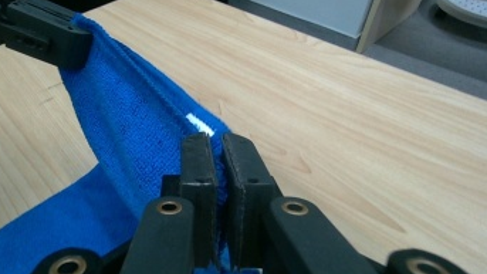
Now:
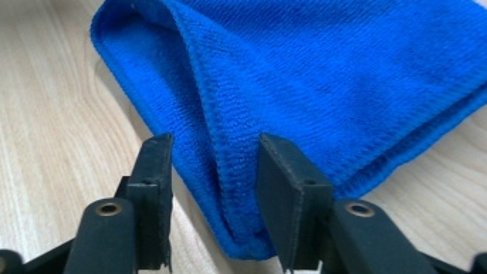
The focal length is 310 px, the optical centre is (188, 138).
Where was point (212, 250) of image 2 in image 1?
out of view
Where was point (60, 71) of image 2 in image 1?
out of view
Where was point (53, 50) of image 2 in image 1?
out of view
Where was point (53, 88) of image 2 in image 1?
out of view
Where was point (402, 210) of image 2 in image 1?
out of view
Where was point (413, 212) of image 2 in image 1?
out of view
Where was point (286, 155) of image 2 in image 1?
on the gripper
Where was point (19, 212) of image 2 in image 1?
out of view
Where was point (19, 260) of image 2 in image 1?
on the gripper
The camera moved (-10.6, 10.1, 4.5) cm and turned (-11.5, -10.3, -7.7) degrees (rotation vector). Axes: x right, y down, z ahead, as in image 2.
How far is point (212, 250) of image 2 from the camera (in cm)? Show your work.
In image 1: out of view, so can't triangulate
Depth by eye ≈ 11.8 cm
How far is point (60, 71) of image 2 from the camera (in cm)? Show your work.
In image 1: out of view, so can't triangulate
Depth by eye ≈ 18.6 cm
